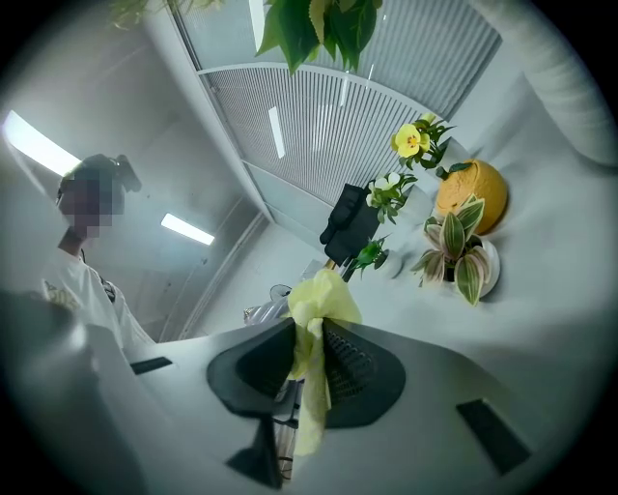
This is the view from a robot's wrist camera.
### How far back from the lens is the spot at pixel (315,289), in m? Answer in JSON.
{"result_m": 0.114}

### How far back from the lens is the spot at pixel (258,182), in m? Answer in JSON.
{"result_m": 2.108}

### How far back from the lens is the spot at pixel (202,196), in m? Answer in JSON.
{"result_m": 2.225}

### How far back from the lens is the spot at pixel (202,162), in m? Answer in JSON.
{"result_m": 1.860}

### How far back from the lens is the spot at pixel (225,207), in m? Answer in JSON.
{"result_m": 2.809}

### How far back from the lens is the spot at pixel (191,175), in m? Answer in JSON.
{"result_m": 1.836}

